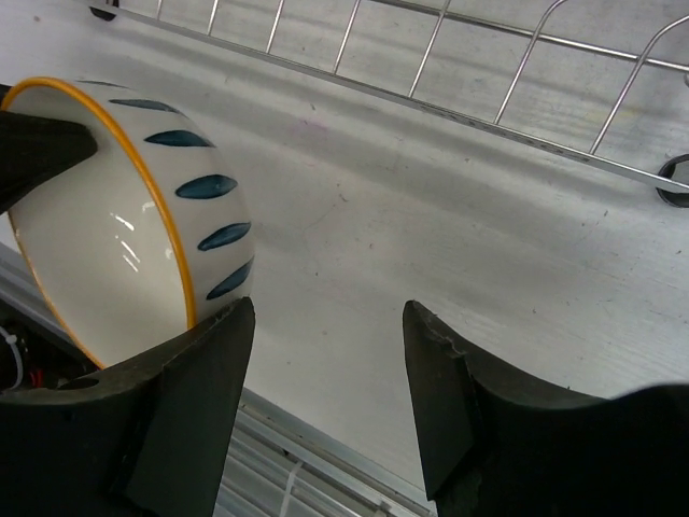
Say whether the surface at (x=420, y=124) sits closer to the lens than the surface at (x=268, y=326) does. Return a boolean.
true
Need the closer of the surface at (x=270, y=252) and the surface at (x=32, y=91) to the camera. Use a full sentence.
Of the surface at (x=270, y=252) and the surface at (x=32, y=91), the one in front from the camera's view is the surface at (x=32, y=91).
How much distance lies between the surface at (x=420, y=124) and the surface at (x=270, y=252), point to point in centimetres? A rough figure will do. Use a full sentence.
The distance separating the surface at (x=420, y=124) and the surface at (x=270, y=252) is roughly 12 centimeters.
Where along the depth axis is the surface at (x=352, y=105), counting from the camera in centimetres? A rough figure will do. Use a full sentence.
The distance between the camera and the surface at (x=352, y=105) comes out to 24 centimeters.
Can you estimate how far the surface at (x=268, y=326) is from the surface at (x=401, y=289) in centimetres? A rough figure will do. Use a full sentence.
The segment joining the surface at (x=401, y=289) and the surface at (x=268, y=326) has a length of 10 centimeters.
Roughly how far is the surface at (x=352, y=105) from the surface at (x=32, y=91) in the actual scene in centimetres? A rough figure will do. Use a full sentence.
Measured point to point, the surface at (x=352, y=105) and the surface at (x=32, y=91) are 15 centimeters apart.
Tell me how far into the scene the surface at (x=537, y=280) sits, measured from the camera. I need it in centimetres. A rough figure will do. Use a full sentence.
The surface at (x=537, y=280) has a depth from the camera of 22 centimeters.
What's the camera's distance to the surface at (x=401, y=289) in centimetres? A rough figure will do. Use a full sentence.
The distance from the camera to the surface at (x=401, y=289) is 25 centimeters.
